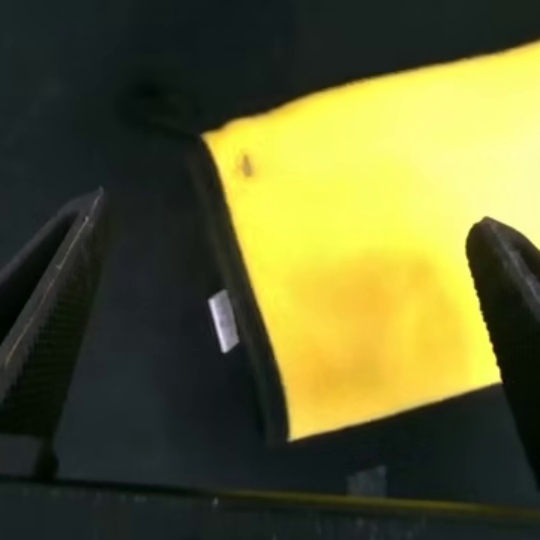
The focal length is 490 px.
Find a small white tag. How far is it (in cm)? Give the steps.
Position in the image: (222, 324)
Opposite edges: (217, 292), (231, 349)
Size in the image = √((231 − 217)² + (349 − 292)²) = 59 px
Actual size ≈ 2.5 cm
Depth = focal length × actual size / size in the image = 490 × 2.5 / 59 = 20.8 cm
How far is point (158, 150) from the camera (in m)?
0.213
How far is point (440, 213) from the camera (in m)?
0.197
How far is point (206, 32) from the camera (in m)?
0.216
